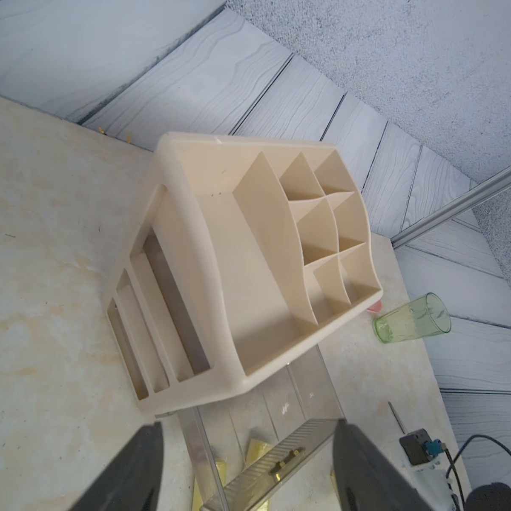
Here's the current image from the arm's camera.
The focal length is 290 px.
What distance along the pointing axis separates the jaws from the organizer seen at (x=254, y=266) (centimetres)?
16.1 cm

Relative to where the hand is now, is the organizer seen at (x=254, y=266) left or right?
right

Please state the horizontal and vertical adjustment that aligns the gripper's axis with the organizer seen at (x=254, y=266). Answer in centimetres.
1.3 cm to the right, 2.1 cm down

